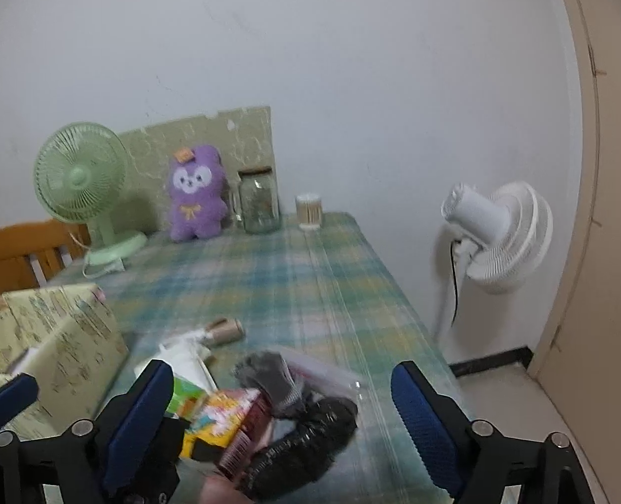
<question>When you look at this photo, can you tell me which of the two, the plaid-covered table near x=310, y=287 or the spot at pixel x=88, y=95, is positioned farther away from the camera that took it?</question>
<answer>the spot at pixel x=88, y=95</answer>
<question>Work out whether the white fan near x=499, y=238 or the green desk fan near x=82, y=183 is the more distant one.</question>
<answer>the white fan</answer>
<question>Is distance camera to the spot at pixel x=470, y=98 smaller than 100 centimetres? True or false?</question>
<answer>true</answer>
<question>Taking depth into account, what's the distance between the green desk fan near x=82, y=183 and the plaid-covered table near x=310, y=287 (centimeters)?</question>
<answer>48.9 centimetres</answer>
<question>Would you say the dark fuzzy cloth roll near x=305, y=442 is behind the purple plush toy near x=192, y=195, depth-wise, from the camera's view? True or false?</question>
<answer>false</answer>
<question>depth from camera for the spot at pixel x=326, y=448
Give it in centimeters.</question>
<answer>17.2 centimetres</answer>
